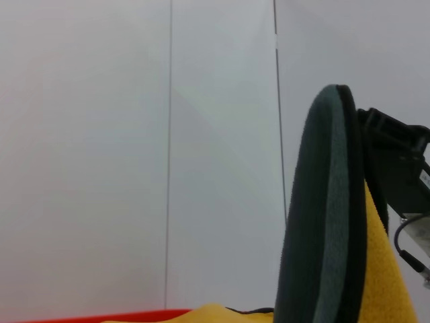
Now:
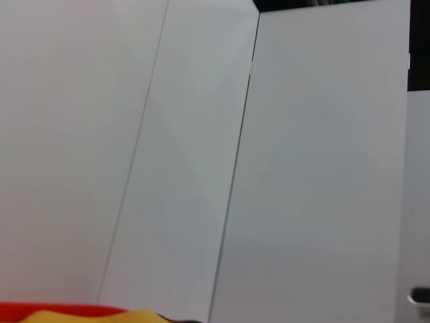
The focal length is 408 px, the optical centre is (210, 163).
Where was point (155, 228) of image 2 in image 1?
[207, 220]
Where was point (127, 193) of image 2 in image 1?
[170, 188]
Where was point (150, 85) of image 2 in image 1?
[170, 75]
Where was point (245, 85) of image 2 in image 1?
[274, 61]
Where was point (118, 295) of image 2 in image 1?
[181, 293]
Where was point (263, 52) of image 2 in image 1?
[286, 23]
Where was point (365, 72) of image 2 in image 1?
[400, 13]
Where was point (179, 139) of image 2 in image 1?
[213, 126]
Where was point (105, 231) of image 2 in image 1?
[154, 229]
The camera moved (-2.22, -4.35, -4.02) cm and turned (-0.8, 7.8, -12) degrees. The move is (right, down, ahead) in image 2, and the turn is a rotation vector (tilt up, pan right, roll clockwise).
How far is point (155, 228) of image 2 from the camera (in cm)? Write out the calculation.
In image 1: (207, 220)
Lens distortion: small
Without the rotation = (207, 220) rotated by (0.8, -7.8, 12) degrees = (140, 207)
Parallax in y = 207 − 228 = -21 px
Pixels from centre = 207 − 163 = 44 px
Depth = (focal length × move down − pixels from centre × move ahead) ÷ parallax = (408 × (-4.35) − 44 × (-4.02)) ÷ (-21) = (-1774.8 − (-176.88)) ÷ (-21) = -1597.92 ÷ (-21) = 76.1 cm
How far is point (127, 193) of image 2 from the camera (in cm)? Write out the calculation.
In image 1: (170, 188)
Lens distortion: small
Without the rotation = (170, 188) rotated by (0.8, -7.8, 12) degrees = (109, 168)
Parallax in y = 168 − 193 = -25 px
Pixels from centre = 168 − 163 = 5 px
Depth = (focal length × move down − pixels from centre × move ahead) ÷ parallax = (408 × (-4.35) − 5 × (-4.02)) ÷ (-25) = (-1774.8 − (-20.1)) ÷ (-25) = -1754.7 ÷ (-25) = 70.2 cm
